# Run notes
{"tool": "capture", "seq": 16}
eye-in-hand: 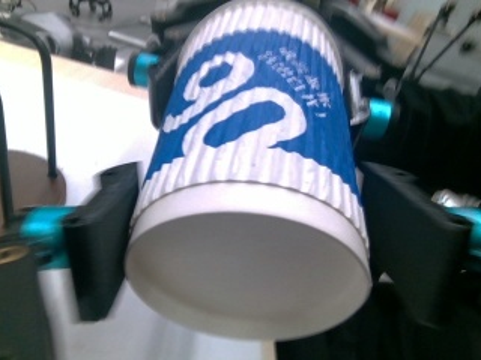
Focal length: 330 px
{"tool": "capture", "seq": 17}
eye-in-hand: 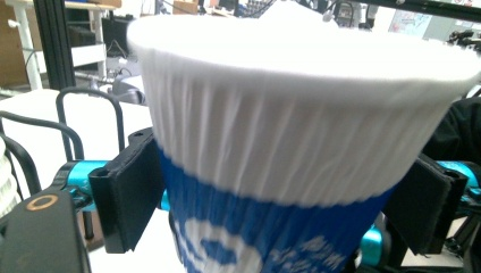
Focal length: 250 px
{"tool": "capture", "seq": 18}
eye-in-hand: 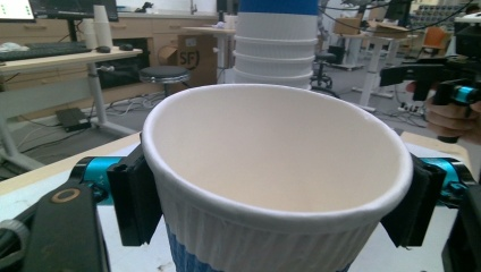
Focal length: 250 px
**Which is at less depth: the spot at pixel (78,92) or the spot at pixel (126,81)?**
The closer one is the spot at pixel (78,92).

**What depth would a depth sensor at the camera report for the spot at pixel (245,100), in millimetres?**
98 mm or so.

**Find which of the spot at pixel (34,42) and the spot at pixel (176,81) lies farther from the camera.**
My answer is the spot at pixel (34,42).

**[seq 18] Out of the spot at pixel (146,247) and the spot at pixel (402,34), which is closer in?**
The spot at pixel (146,247) is closer to the camera.

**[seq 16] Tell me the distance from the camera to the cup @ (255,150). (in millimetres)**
74 mm from the camera.

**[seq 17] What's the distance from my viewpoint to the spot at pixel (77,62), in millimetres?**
Depth: 2113 mm.

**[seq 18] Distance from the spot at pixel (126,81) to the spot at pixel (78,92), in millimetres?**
I get 904 mm.

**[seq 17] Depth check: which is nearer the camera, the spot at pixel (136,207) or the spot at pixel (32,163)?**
The spot at pixel (136,207), I think.

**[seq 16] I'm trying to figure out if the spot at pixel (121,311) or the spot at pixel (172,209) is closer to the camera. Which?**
The spot at pixel (172,209) is nearer the lens.

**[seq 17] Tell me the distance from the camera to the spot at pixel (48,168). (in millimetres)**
Maybe 327 mm.

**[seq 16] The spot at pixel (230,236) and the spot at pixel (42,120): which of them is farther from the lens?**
The spot at pixel (42,120) is further away.

